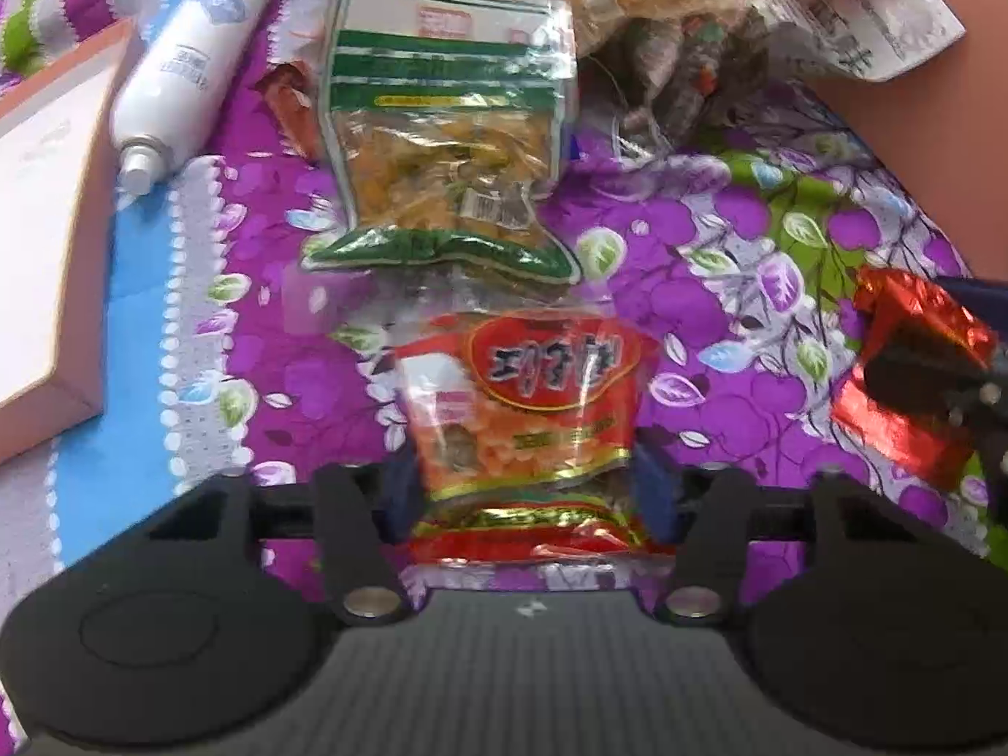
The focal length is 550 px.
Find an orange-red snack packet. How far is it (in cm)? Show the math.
Position in the image: (521, 406)
Edges: (524, 309), (538, 557)
Span in the image = sqrt((538 - 524)^2 + (557 - 309)^2) = 248 px
True span: about 6.7 cm
Distance from the camera = focal length * true span / span in the image = 550 * 6.7 / 248 = 14.9 cm
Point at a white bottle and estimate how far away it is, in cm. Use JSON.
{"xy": [163, 119], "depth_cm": 20.5}
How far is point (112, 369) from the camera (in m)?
0.169
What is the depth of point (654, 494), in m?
0.111
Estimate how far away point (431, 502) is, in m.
0.128
